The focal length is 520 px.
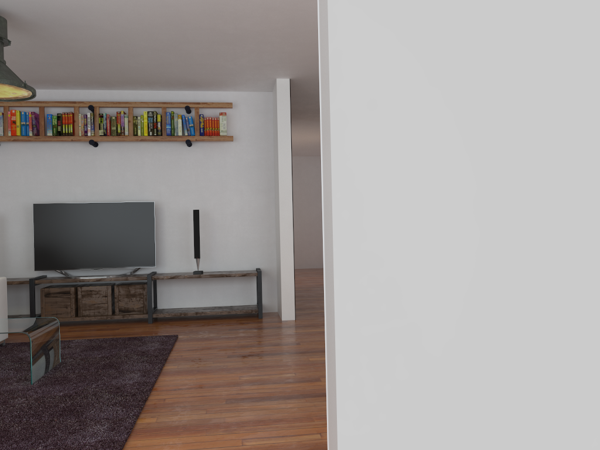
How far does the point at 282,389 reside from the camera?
3.12m

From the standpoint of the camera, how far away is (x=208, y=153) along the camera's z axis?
5.83 metres

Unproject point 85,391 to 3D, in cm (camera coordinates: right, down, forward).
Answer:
(-129, 100, 312)

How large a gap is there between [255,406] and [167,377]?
0.87 m

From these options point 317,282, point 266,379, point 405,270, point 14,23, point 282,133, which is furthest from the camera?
point 317,282

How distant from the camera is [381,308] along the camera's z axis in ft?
3.12

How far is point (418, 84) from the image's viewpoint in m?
0.96

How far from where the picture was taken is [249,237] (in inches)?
232

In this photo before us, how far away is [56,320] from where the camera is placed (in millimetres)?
3789

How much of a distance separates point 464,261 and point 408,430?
329 mm

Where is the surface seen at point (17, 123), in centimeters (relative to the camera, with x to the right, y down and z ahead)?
(-293, -105, 538)

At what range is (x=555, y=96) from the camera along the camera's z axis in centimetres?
99

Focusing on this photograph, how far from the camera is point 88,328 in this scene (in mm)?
5192

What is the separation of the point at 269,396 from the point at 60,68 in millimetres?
3714

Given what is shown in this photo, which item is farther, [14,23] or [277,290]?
[277,290]

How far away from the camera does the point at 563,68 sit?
3.27 ft

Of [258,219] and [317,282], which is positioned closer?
[258,219]

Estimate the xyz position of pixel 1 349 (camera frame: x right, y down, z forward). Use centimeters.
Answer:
(-245, 102, 426)

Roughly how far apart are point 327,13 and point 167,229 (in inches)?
200

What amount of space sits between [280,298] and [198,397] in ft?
8.30

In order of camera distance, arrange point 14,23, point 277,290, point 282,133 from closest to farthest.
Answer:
point 14,23
point 282,133
point 277,290

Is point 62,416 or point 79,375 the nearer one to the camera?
point 62,416

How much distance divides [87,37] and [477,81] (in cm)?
391
